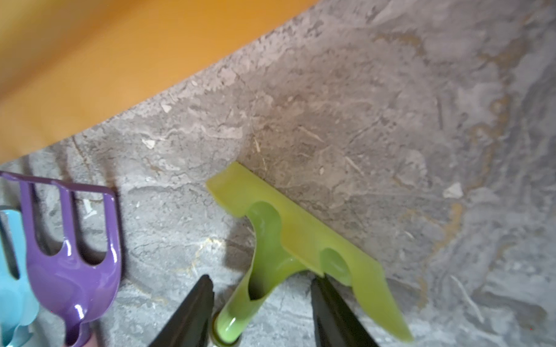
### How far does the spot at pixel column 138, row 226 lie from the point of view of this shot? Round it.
Looks like 4 inches.

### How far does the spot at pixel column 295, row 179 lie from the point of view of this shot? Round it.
Looks like 4 inches.

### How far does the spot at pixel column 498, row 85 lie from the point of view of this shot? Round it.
Looks like 3 inches.

